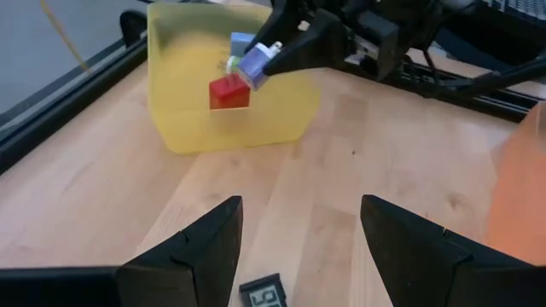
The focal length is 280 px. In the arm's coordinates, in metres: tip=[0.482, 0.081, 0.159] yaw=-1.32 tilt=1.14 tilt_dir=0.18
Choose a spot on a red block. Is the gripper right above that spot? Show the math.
Red block: at (228, 92)
Spot straight below the gripper: below the image
Gap right in the image ≈ -0.050 m
Gap up in the image ≈ 0.201 m
Image right, in the arm's axes = (cos(yaw), sin(yaw)) = (cos(-1.32), sin(-1.32)) = (0.248, -0.969)
Image up, in the arm's axes = (-sin(yaw), cos(yaw)) = (0.969, 0.248)
Move = gap right * image right + gap up * image up = -0.050 * (0.248, -0.969) + 0.201 * (0.969, 0.248) = (0.182, 0.098) m
Target = tip + move = (0.482, 0.081) + (0.182, 0.098) = (0.664, 0.179) m
Distance to move = sqrt(0.182^2 + 0.098^2) = 0.207 m
Lined up (within 0.02 m)? 0.207 >= 0.02, so no
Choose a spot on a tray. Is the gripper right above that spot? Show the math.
Tray: at (184, 94)
Spot straight below the gripper: below the image
Gap right in the image ≈ -0.115 m
Gap up in the image ≈ 0.265 m
Image right, in the arm's axes = (cos(yaw), sin(yaw)) = (cos(-1.32), sin(-1.32)) = (0.248, -0.969)
Image up, in the arm's axes = (-sin(yaw), cos(yaw)) = (0.969, 0.248)
Move = gap right * image right + gap up * image up = -0.115 * (0.248, -0.969) + 0.265 * (0.969, 0.248) = (0.228, 0.177) m
Target = tip + move = (0.482, 0.081) + (0.228, 0.177) = (0.710, 0.258) m
Distance to move = sqrt(0.228^2 + 0.177^2) = 0.289 m
Lined up (within 0.02 m)? 0.289 >= 0.02, so no
